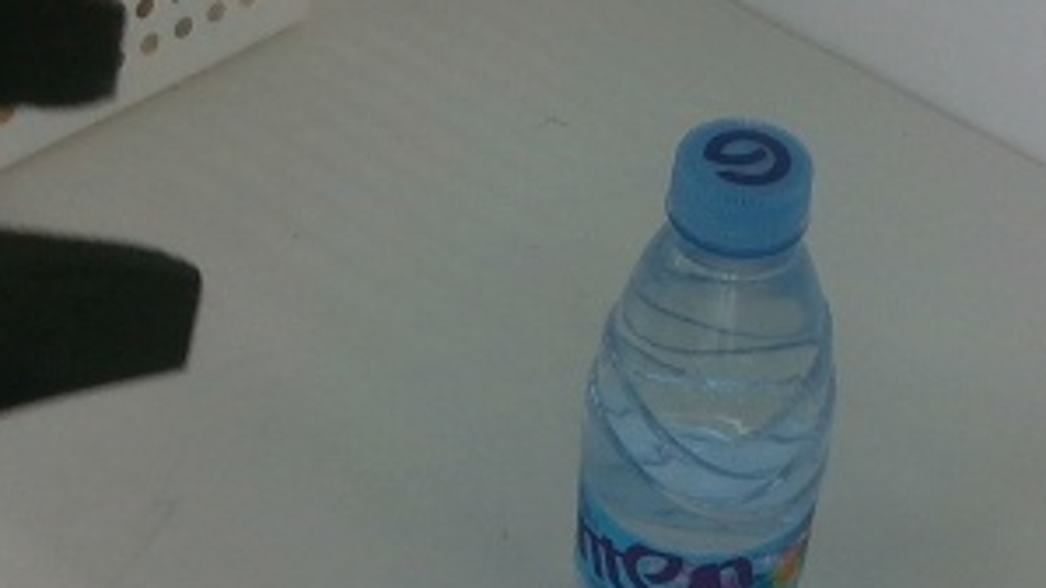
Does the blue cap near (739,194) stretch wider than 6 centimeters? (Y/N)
N
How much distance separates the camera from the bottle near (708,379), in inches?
14.1 inches
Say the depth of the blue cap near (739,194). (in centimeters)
33.0 centimeters
